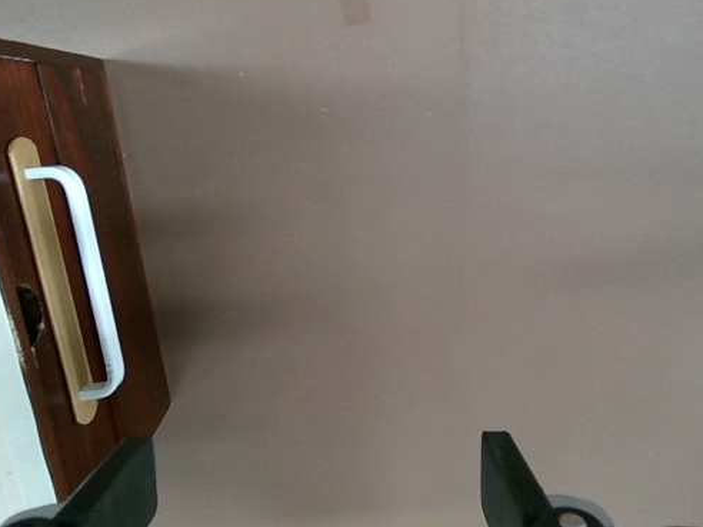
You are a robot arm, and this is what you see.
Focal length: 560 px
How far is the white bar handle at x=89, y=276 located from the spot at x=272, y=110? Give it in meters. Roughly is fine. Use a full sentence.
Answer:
The distance separating the white bar handle at x=89, y=276 and the spot at x=272, y=110 is roughly 0.22 m.
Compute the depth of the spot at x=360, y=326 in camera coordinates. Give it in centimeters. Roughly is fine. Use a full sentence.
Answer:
The spot at x=360, y=326 sits 57 cm from the camera.
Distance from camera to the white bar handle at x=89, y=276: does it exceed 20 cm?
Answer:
Yep
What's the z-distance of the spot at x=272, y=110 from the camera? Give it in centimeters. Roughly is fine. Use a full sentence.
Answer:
The spot at x=272, y=110 is at a depth of 51 cm.
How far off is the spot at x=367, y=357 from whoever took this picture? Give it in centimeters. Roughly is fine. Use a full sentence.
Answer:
The spot at x=367, y=357 has a depth from the camera of 58 cm.
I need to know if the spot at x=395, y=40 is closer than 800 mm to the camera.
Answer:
Yep
